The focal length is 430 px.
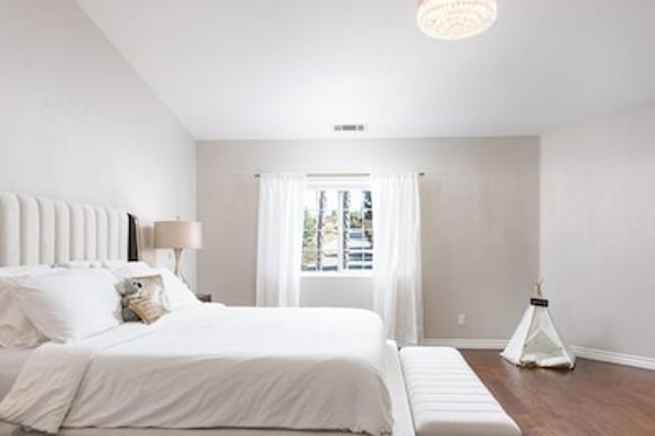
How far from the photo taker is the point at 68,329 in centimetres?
193

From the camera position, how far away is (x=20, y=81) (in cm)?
274

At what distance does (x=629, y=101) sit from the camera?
4.00 metres

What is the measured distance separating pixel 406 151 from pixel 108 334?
3.71m

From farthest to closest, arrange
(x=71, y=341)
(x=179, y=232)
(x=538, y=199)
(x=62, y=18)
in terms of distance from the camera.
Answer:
(x=538, y=199) → (x=179, y=232) → (x=62, y=18) → (x=71, y=341)

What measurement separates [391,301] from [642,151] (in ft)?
9.24

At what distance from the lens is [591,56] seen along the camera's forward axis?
3465mm

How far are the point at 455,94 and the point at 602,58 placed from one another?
1190 millimetres

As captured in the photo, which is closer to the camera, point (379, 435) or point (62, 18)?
point (379, 435)

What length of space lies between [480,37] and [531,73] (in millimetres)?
717

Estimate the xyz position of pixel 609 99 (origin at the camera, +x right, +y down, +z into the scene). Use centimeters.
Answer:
(263, -108, 402)

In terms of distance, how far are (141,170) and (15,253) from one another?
172cm

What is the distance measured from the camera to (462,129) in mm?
4754

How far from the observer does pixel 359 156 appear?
502 centimetres

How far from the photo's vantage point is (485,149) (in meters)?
4.88

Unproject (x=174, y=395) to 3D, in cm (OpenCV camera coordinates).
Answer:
(-58, 68, 162)

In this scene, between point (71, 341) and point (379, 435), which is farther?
point (71, 341)

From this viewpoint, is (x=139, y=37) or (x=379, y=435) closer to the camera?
(x=379, y=435)

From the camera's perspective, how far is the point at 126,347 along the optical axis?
1.80 meters

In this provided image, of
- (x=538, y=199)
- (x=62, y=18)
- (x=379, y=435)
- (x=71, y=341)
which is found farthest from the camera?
(x=538, y=199)

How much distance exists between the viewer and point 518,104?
4.23 metres

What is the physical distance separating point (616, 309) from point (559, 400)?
160 centimetres

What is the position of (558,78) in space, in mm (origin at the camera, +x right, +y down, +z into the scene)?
(2002, -1191, 3790)
